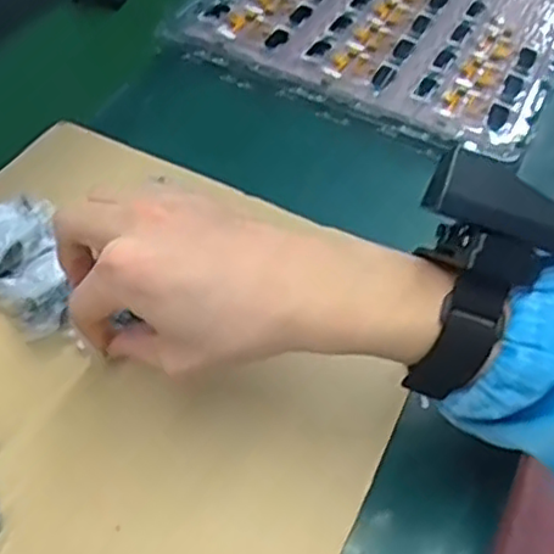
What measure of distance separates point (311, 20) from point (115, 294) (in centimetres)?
38.2

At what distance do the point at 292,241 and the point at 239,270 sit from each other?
2.8cm

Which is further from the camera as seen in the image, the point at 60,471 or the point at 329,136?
the point at 329,136

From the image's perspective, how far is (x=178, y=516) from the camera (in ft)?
1.246

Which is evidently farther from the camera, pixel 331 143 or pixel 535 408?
pixel 331 143

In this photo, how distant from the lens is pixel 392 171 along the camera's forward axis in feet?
1.874

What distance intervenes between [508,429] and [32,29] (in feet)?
1.734

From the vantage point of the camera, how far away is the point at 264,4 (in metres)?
0.641

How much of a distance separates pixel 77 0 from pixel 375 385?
46.9cm

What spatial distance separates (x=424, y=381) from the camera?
346mm

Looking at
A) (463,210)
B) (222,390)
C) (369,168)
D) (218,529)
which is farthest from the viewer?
(369,168)

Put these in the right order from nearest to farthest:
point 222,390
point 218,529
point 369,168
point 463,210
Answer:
point 463,210 → point 218,529 → point 222,390 → point 369,168

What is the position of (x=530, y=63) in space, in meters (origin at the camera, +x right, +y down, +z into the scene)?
(0.213, -0.180, 0.619)

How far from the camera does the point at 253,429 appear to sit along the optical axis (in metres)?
0.406

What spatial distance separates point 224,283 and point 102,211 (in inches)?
2.95

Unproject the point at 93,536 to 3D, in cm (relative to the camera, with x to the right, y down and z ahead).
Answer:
(-8.8, 12.4, 37.4)

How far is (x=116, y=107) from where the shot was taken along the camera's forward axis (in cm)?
61.1

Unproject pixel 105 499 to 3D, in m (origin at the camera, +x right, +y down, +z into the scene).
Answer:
(-0.084, 0.110, 0.383)

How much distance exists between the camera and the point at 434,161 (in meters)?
0.557

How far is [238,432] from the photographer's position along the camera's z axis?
15.93 inches

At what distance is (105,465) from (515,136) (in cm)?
36.6

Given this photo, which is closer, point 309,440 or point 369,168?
point 309,440

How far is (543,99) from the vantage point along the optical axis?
583 millimetres
